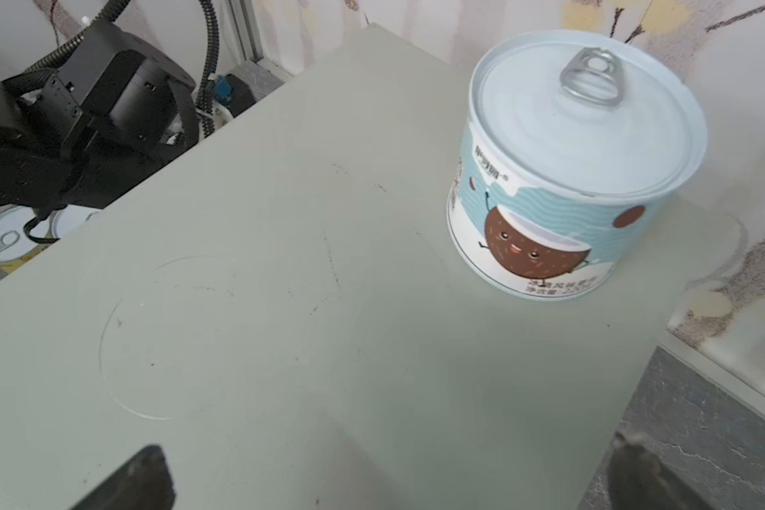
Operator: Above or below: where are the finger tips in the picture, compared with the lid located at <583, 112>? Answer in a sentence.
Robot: In the picture, the finger tips are below the lid located at <583, 112>.
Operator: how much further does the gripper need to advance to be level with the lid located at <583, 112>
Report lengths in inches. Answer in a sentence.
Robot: Ignoring sideways offset, the lid located at <583, 112> is ahead of the fingertips along the tool axis by 3.3 in.
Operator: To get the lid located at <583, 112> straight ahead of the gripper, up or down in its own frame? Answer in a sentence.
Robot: To aim directly at the lid located at <583, 112>, the end effector must shift, in its own frame, up.
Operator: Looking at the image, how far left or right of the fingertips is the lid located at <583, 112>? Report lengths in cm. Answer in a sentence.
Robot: The side-to-side move that centers the gripper on the lid located at <583, 112> is 6.7 cm to the right.
